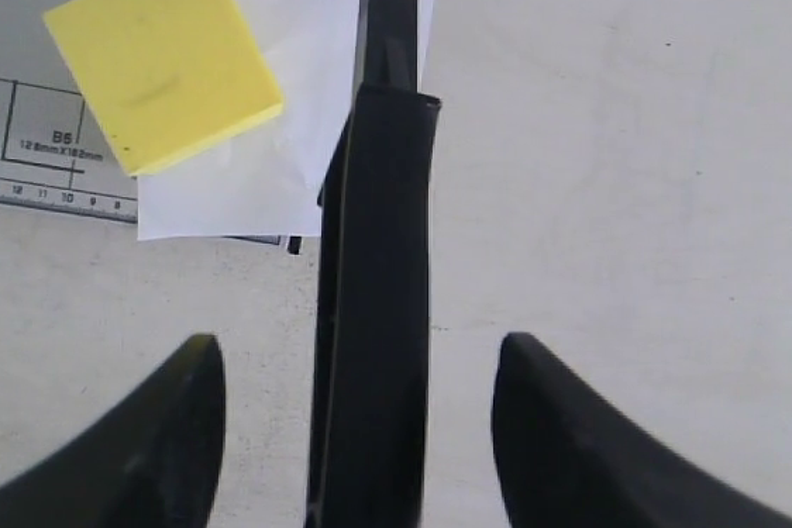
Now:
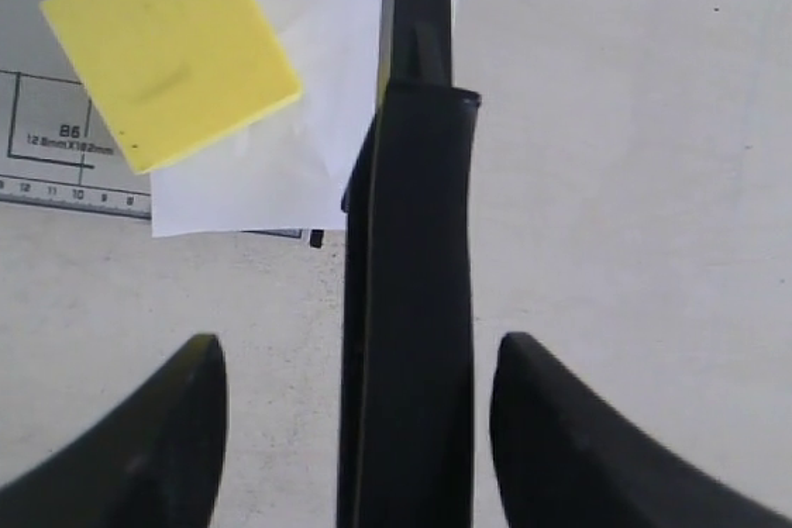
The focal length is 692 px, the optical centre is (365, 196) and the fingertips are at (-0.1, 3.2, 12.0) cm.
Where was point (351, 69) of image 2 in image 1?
[330, 87]
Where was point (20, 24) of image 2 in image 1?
[19, 35]
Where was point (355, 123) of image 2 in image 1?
[331, 134]
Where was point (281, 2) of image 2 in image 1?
[266, 22]
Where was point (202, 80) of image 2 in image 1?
[191, 90]
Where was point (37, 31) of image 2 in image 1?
[35, 42]
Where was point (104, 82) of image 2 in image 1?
[100, 87]
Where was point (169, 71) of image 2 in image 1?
[161, 80]
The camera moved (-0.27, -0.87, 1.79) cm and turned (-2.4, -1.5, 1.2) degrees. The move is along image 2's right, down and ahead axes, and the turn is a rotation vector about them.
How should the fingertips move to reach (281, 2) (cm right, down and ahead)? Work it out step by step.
Match in image 1: (266, 22)
Lens distortion: small
Without the rotation = (266, 22) rotated by (2.4, 1.5, -1.2) degrees = (279, -7)
Disparity in y = -7 − 2 = -9 px, too small to triangulate
Depth by eye ≈ 27.8 cm
Right of the camera = (x − centre x) × depth / focal length = (281 − 365) × 27.8 / 692 = -3.4 cm
Down from the camera = (y − centre y) × depth / focal length = (2 − 196) × 27.8 / 692 = -7.8 cm
Offset = (right, down, depth) − fingertips = (-3.4, -7.8, 27.8) − (-0.1, 3.2, 12.0) = (-3.3, -11.0, 15.8) cm
If I closed now, would that point be between the fingertips? no
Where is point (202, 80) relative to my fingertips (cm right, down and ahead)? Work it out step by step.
Match in image 1: (191, 90)
Lens distortion: small
Without the rotation = (191, 90) rotated by (2.4, 1.5, -1.2) degrees = (206, 64)
Disparity in y = 64 − 80 = -16 px
Pixels from centre = 64 − 196 = -132 px
Depth = (focal length × move down − pixels from centre × move ahead) / disparity = (692 × (-0.87) − (-132) × 1.79) / (-16) = (-602.04 − (-236.28)) / (-16) = -365.76 / (-16) = 22.9 cm
Right of the camera = (x − centre x) × depth / focal length = (202 − 365) × 22.9 / 692 = -5.4 cm
Down from the camera = (y − centre y) × depth / focal length = (80 − 196) × 22.9 / 692 = -3.8 cm
Offset = (right, down, depth) − fingertips = (-5.4, -3.8, 22.9) − (-0.1, 3.2, 12.0) = (-5.3, -7.0, 10.9) cm
If I closed now, would that point be between the fingertips? no
